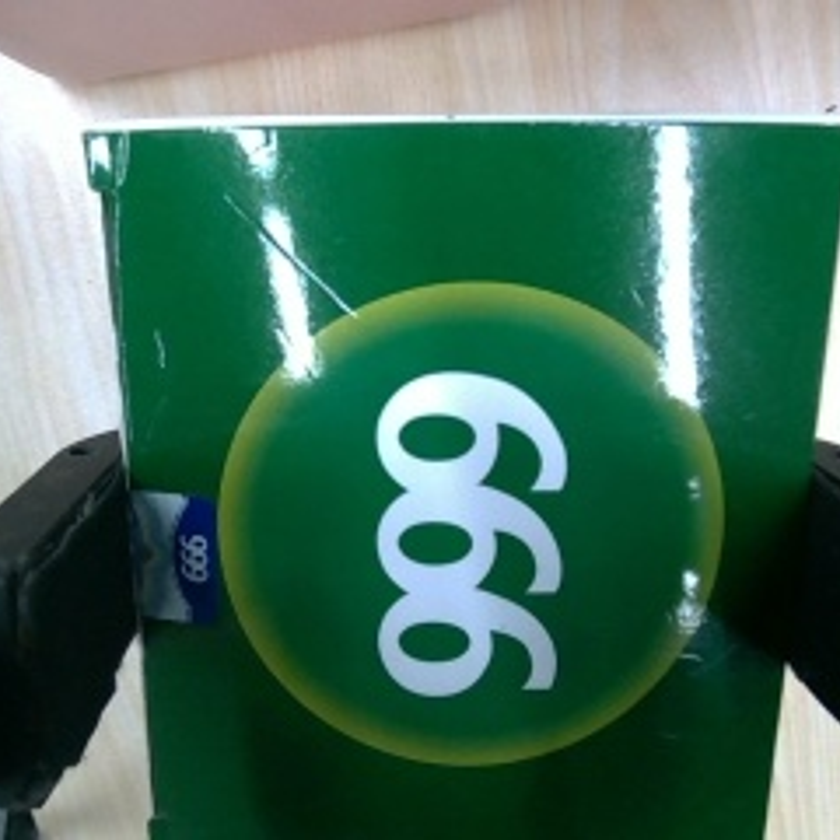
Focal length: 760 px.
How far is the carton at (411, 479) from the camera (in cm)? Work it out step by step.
Actual size ≈ 6.3 cm
Opposite edges: (131, 479), (806, 479)
Size in pixels = 806 - 131 = 675 px
Depth = focal length · actual size / size in pixels = 760 · 6.3 / 675 = 7.1 cm
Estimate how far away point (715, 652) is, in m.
0.07
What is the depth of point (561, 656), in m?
0.07
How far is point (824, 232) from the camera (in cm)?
6.5
